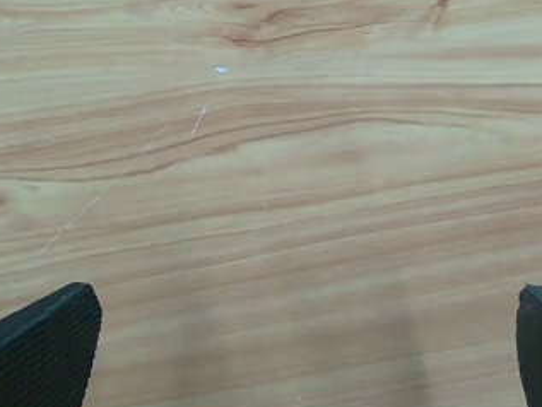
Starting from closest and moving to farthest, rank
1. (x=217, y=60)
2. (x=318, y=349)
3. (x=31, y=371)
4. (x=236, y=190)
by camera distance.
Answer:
(x=31, y=371) < (x=318, y=349) < (x=236, y=190) < (x=217, y=60)

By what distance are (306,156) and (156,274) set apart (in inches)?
2.37

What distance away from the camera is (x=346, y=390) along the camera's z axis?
0.201 metres

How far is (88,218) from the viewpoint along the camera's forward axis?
219 mm

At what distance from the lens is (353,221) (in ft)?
0.738

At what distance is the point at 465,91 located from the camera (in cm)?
25.1

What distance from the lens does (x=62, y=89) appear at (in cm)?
23.9

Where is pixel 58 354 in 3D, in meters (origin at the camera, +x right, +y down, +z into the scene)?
(-0.037, 0.026, 0.132)

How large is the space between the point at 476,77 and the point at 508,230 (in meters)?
0.059

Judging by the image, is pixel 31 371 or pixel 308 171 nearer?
pixel 31 371

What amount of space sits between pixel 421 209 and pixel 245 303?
63 millimetres

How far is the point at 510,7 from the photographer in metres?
0.271

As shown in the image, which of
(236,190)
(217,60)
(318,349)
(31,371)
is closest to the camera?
(31,371)

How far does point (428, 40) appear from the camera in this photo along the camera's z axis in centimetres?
26.0

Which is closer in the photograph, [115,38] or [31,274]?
[31,274]

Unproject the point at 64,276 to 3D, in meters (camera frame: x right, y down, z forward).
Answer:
(-0.057, 0.020, 0.211)

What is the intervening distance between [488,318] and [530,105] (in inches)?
3.25

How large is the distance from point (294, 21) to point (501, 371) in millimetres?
137

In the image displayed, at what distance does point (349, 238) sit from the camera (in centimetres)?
22.2

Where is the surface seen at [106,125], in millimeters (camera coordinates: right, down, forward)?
(-50, -24, 234)

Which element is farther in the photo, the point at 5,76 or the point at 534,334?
the point at 5,76

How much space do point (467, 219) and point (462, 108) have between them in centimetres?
4.3

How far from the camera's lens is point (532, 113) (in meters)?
0.249
